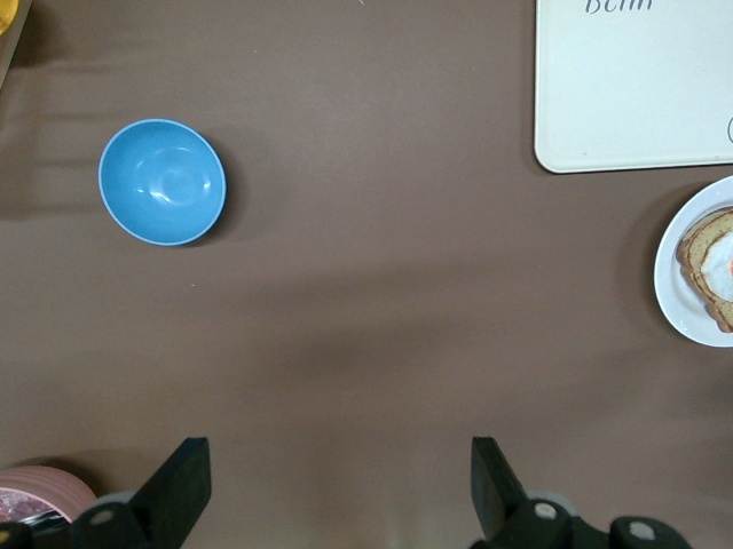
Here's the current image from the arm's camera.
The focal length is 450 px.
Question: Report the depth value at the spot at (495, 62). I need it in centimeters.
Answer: approx. 51.7 centimeters

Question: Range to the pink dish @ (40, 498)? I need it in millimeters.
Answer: approx. 521 millimeters

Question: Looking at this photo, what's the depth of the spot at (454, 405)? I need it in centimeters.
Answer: approx. 60.5 centimeters

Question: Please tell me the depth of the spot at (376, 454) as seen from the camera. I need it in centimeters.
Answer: approx. 61.6 centimeters

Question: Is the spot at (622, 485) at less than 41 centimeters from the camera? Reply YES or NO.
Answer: NO

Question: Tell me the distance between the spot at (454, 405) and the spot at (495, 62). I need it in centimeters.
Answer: approx. 43.7 centimeters

